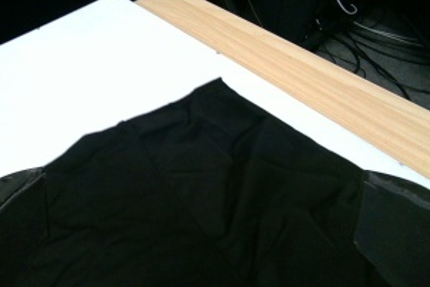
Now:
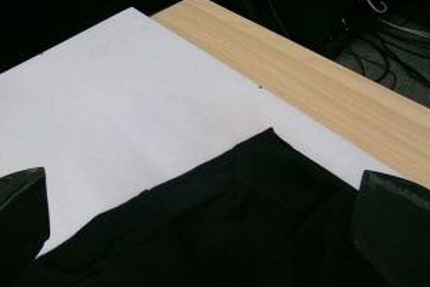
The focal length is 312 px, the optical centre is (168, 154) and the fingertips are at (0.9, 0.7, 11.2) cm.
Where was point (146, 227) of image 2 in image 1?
[121, 142]
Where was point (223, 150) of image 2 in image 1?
[184, 95]
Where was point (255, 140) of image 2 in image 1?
[207, 86]
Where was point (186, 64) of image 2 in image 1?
[160, 37]
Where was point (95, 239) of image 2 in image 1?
[82, 150]
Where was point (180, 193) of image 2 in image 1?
[148, 121]
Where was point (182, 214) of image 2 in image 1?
[148, 134]
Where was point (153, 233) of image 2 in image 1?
[126, 146]
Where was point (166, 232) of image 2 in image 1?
[136, 145]
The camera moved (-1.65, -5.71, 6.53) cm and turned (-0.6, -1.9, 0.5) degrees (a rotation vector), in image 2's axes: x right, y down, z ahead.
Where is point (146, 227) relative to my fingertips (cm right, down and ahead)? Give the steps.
Match in image 1: (121, 142)
Lens distortion: small
Corrected for the turn = (121, 142) rotated by (0.6, 1.9, -0.5) degrees = (131, 139)
Shift in y = 139 − 227 = -88 px
Pixels from centre = 139 − 154 = -15 px
Depth = (focal length × move down − pixels from centre × move ahead) / shift = (312 × (-5.71) − (-15) × 6.53) / (-88) = (-1781.52 − (-97.95)) / (-88) = -1683.57 / (-88) = 19.1 cm
Right of the camera = (x − centre x) × depth / focal length = (146 − 168) × 19.1 / 312 = -1.3 cm
Down from the camera = (y − centre y) × depth / focal length = (227 − 154) × 19.1 / 312 = 4.5 cm
Offset = (right, down, depth) − fingertips = (-1.3, 4.5, 19.1) − (0.9, 0.7, 11.2) = (-2.2, 3.8, 7.9) cm
Would closing now pinch that exact spot? no
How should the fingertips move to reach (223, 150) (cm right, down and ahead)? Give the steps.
Match in image 1: (184, 95)
Lens distortion: small
Corrected for the turn = (184, 95) rotated by (0.6, 1.9, -0.5) degrees = (194, 91)
Shift in y = 91 − 150 = -59 px
Pixels from centre = 91 − 154 = -63 px
Depth = (focal length × move down − pixels from centre × move ahead) / shift = (312 × (-5.71) − (-63) × 6.53) / (-59) = (-1781.52 − (-411.39)) / (-59) = -1370.13 / (-59) = 23.2 cm
Right of the camera = (x − centre x) × depth / focal length = (223 − 168) × 23.2 / 312 = 4.1 cm
Down from the camera = (y − centre y) × depth / focal length = (150 − 154) × 23.2 / 312 = -0.3 cm
Offset = (right, down, depth) − fingertips = (4.1, -0.3, 23.2) − (0.9, 0.7, 11.2) = (3.2, -1.0, 12.0) cm
Would closing now pinch that exact spot? no
